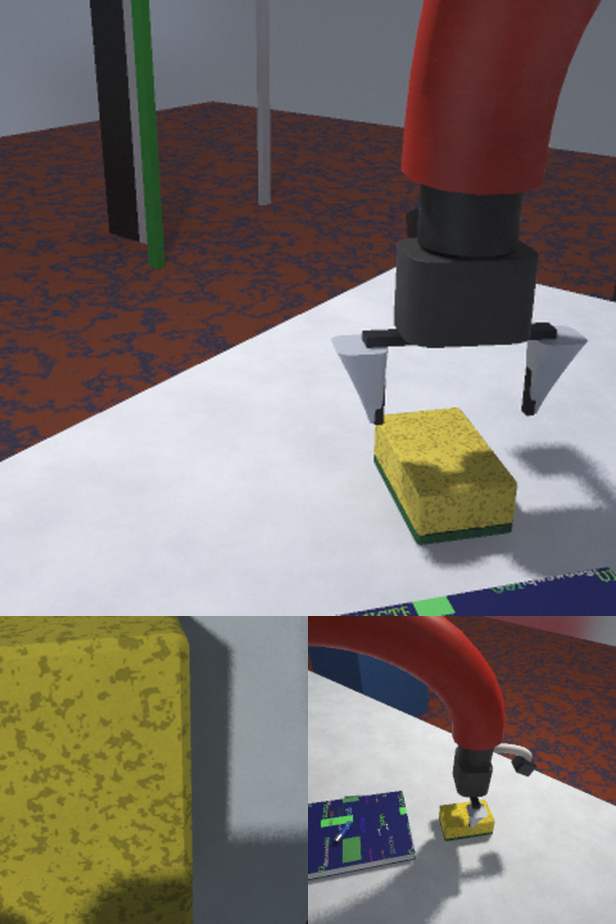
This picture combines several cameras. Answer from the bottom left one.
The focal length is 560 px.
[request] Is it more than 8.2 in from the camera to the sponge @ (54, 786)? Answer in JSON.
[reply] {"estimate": false}
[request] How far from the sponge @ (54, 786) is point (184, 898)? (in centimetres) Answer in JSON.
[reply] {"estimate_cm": 4}
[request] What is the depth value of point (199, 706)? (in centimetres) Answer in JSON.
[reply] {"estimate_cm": 14}
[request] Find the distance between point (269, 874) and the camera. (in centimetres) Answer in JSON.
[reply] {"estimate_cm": 17}
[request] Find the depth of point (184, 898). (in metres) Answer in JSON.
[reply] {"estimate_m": 0.13}
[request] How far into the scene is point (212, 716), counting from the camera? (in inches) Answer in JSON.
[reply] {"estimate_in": 6}
